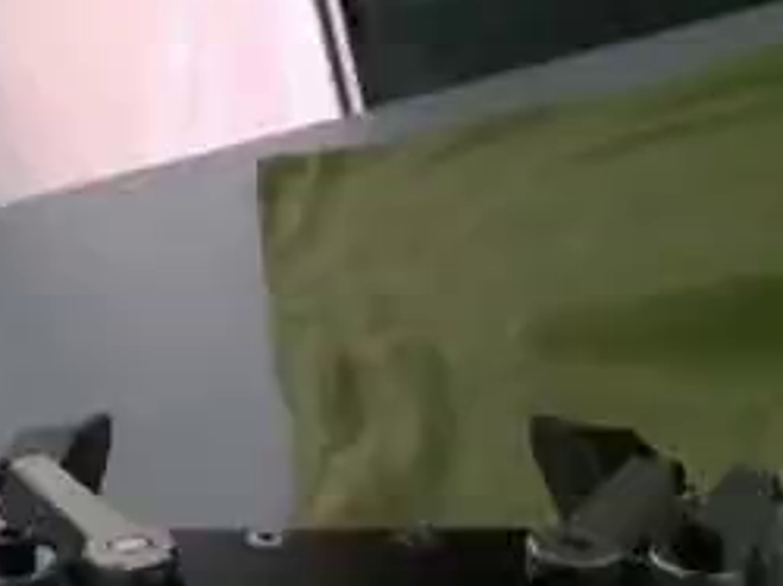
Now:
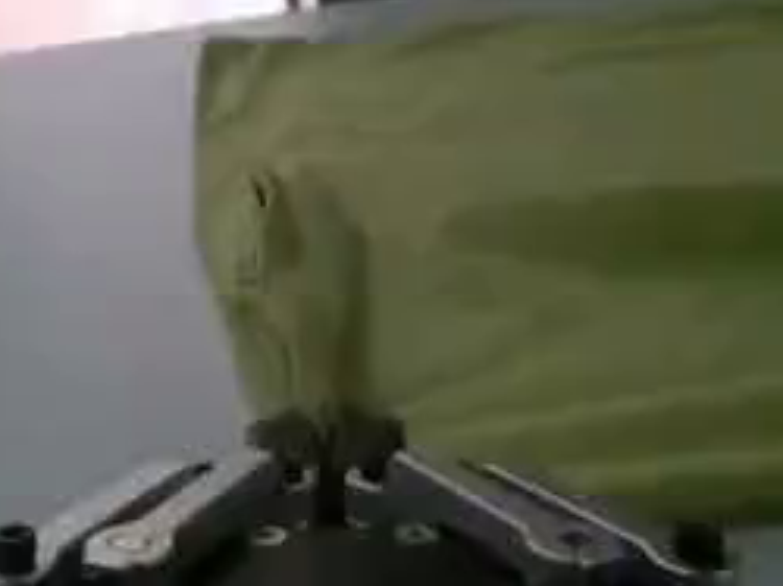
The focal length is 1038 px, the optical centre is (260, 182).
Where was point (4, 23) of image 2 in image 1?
[63, 115]
